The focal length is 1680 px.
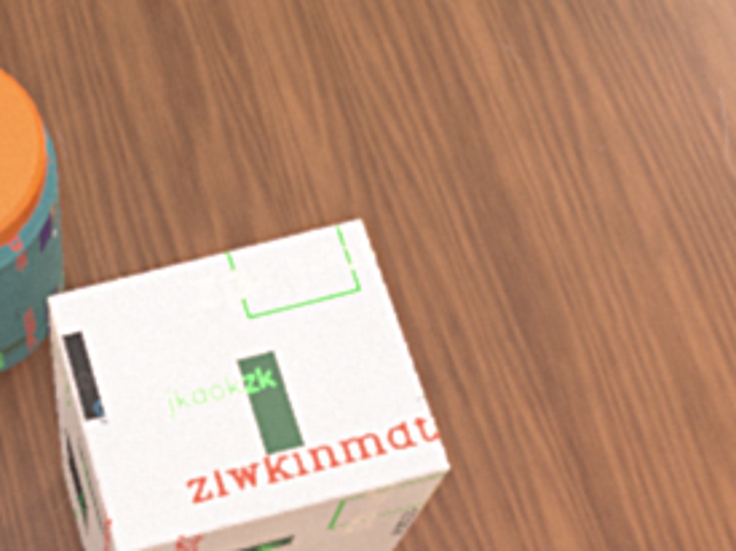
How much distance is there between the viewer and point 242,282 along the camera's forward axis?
43.3 centimetres

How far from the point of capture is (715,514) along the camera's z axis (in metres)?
0.609

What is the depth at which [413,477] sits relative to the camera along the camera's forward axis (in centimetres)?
42.1

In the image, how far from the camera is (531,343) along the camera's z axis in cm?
62.3
